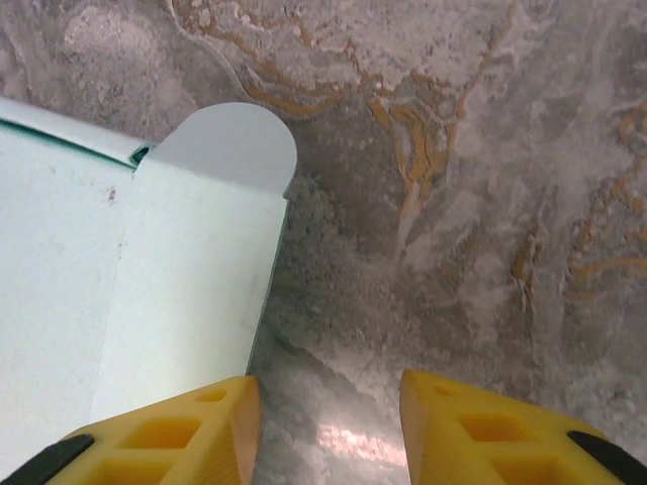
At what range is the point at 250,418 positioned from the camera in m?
0.086

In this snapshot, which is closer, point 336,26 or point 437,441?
point 437,441

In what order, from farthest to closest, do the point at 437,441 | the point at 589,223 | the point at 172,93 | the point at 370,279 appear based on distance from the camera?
the point at 172,93 → the point at 370,279 → the point at 589,223 → the point at 437,441

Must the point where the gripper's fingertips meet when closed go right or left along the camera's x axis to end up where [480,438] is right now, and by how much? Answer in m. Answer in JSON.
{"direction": "right", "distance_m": 0.028}

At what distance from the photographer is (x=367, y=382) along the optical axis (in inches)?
4.58

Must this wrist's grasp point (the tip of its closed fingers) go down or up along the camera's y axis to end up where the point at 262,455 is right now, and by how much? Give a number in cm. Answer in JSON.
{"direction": "down", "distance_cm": 3.6}

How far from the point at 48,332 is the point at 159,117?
3.21 inches

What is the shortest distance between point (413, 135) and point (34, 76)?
0.172 m

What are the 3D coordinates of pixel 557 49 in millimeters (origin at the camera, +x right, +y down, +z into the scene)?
(56, -47, 94)

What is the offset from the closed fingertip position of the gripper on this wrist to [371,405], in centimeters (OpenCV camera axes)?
(1.3, 1.3, 2.3)

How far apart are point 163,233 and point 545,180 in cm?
9.6

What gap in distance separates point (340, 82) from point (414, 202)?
0.139ft

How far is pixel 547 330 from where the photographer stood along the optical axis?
0.319 feet

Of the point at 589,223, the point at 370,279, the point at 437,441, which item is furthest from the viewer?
the point at 370,279

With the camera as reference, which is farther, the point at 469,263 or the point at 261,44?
the point at 261,44

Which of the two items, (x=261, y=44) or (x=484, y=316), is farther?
(x=261, y=44)

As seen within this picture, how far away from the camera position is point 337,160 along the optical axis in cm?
11.8

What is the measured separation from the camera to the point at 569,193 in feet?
0.309

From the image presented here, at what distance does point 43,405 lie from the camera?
0.121 metres

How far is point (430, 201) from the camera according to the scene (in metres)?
0.107

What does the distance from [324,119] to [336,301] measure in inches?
2.17

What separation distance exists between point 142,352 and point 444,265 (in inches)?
3.31

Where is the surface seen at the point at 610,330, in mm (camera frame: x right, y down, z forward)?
(67, 21, 92)

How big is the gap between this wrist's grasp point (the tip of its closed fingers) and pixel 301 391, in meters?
0.035

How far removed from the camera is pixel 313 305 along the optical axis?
0.402ft

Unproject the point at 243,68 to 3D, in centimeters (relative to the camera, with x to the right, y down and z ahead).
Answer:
(-2.7, -5.8, 13.0)

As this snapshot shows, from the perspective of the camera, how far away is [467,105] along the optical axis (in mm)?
103
